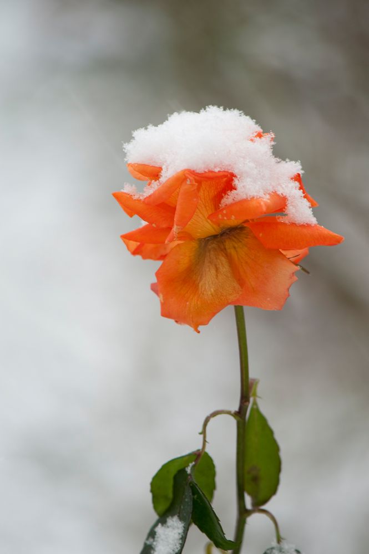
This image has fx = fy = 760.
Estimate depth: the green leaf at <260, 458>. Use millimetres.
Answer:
The green leaf at <260, 458> lies at roughly 282 millimetres from the camera.
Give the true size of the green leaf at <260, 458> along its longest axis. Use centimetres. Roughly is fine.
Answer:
The object referred to as the green leaf at <260, 458> is roughly 4 centimetres long.
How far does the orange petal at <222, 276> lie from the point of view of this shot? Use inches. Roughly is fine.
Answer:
From the viewpoint of this photo, the orange petal at <222, 276> is 9 inches away.
